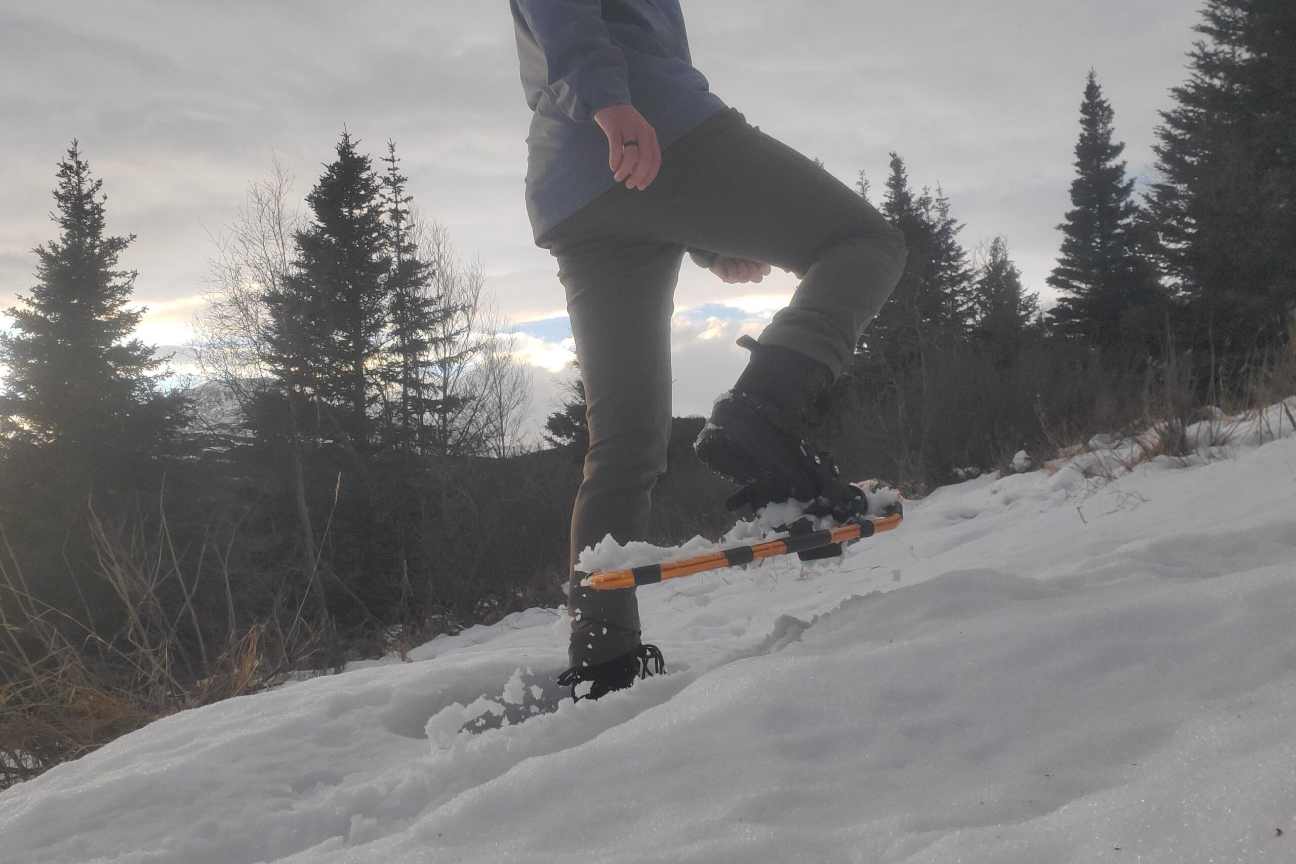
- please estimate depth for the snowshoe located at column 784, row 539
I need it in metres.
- 1.527 metres
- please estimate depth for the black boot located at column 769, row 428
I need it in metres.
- 1.486 metres
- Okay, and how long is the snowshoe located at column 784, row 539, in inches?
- 22.1 inches
